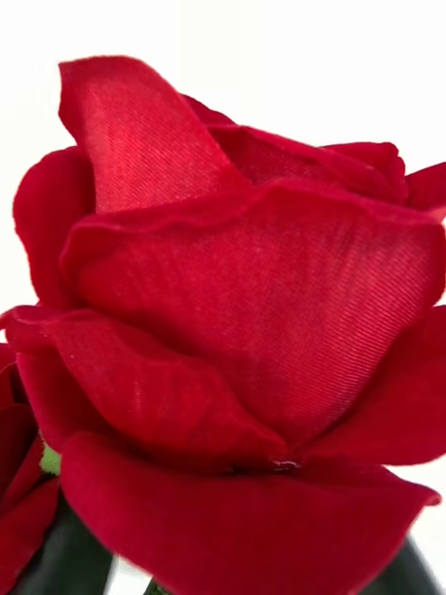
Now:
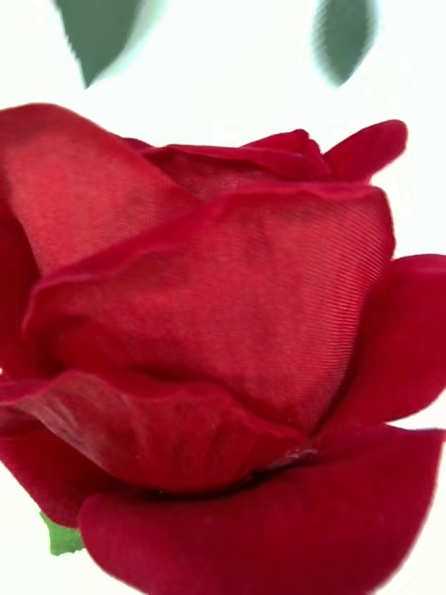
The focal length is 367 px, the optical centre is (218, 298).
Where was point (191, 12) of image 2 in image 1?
out of view
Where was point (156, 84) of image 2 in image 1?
out of view
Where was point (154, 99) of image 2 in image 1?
out of view
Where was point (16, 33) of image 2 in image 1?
out of view
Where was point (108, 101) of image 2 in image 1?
out of view
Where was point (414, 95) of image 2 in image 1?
out of view
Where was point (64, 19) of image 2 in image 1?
out of view
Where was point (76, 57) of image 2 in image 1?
out of view
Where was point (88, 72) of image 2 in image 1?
out of view
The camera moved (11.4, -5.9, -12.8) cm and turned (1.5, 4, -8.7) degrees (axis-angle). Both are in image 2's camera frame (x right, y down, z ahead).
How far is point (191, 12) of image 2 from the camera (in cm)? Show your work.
Same point in image 1: out of view, so can't triangulate
Estimated depth ~ 17.8 cm
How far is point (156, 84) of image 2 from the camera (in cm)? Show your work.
Same point in image 1: out of view, so can't triangulate
Estimated depth ~ 18.6 cm
